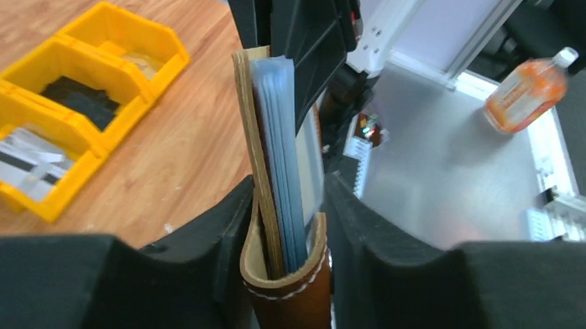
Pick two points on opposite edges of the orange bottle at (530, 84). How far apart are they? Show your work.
Actual size ≈ 10.5 cm
Edge pixels: (517, 67), (549, 108)
Size in the image = √((549 − 517)² + (108 − 67)²) = 52 px
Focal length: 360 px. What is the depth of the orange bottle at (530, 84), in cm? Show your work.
Depth = focal length × actual size / size in the image = 360 × 10.5 / 52 = 72.7 cm
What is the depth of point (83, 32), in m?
0.619
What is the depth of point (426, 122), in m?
0.790
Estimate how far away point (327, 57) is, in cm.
20.3
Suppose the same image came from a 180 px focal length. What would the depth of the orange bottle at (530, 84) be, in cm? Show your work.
Depth = focal length × actual size / size in the image = 180 × 10.5 / 52 = 36.3 cm
